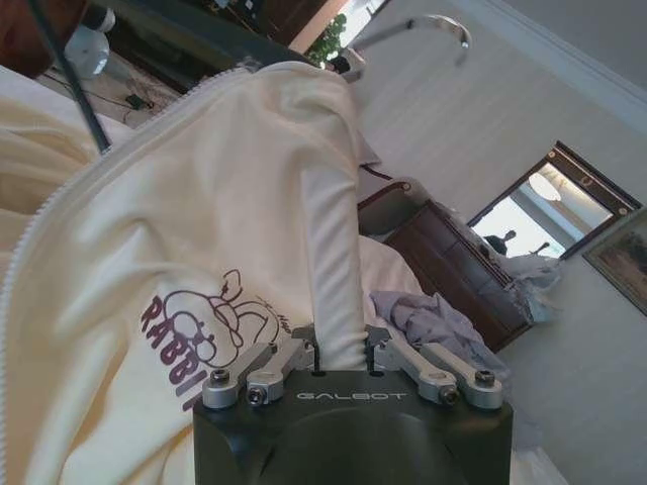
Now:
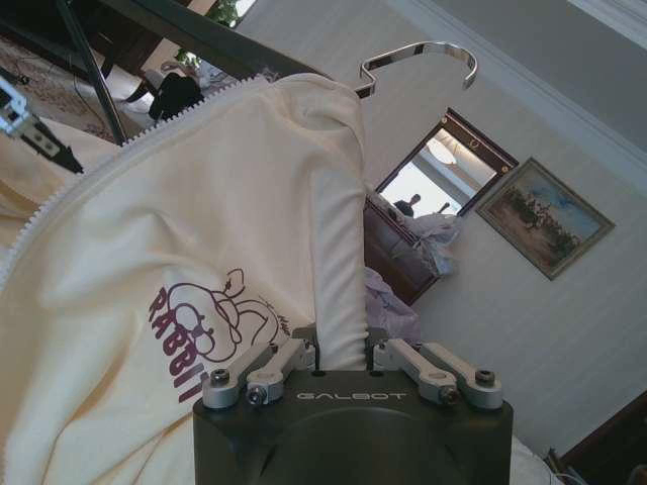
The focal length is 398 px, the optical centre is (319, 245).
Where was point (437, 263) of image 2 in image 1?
[532, 309]
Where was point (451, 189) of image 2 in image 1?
[553, 228]
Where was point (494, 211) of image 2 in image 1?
[606, 258]
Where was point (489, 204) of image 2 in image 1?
[600, 249]
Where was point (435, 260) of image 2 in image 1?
[530, 305]
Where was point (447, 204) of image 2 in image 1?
[546, 244]
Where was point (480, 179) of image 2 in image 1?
[590, 220]
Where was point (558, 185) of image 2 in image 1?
out of view
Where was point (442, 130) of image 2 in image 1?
[548, 165]
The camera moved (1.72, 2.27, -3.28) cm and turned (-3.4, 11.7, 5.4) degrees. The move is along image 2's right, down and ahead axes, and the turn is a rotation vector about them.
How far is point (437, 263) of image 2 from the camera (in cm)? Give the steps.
Match in image 1: (532, 309)
Lens distortion: small
Without the rotation = (532, 309) rotated by (3.4, -11.7, -5.4) degrees = (439, 266)
Disparity in y = 266 - 263 = 3 px, too small to triangulate
Depth: about 287.7 cm
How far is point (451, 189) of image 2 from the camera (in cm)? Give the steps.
Match in image 1: (553, 228)
Lens distortion: small
Without the rotation = (553, 228) rotated by (3.4, -11.7, -5.4) degrees = (452, 190)
Disparity in x = 452 - 451 = 1 px, too small to triangulate
Depth: about 332.9 cm
